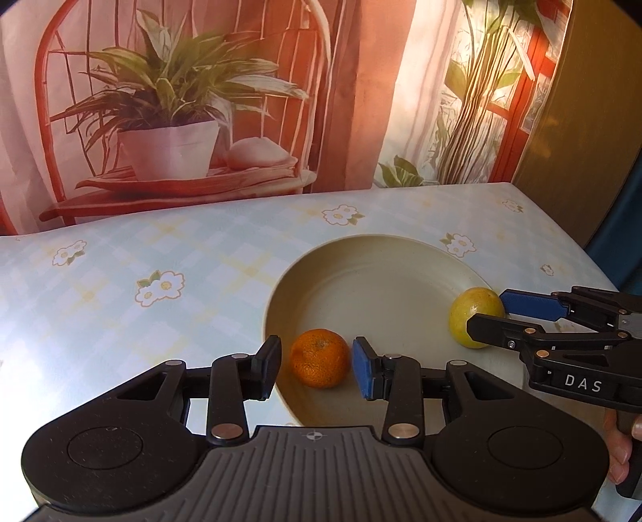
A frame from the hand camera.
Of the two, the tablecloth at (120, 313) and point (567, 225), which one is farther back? Point (567, 225), I'd say.
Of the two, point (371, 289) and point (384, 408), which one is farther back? Point (371, 289), I'd say.
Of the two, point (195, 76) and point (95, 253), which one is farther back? Point (195, 76), I'd say.
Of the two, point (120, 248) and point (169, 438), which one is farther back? Point (120, 248), I'd say.
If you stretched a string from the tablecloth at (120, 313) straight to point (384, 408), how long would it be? ~211 mm
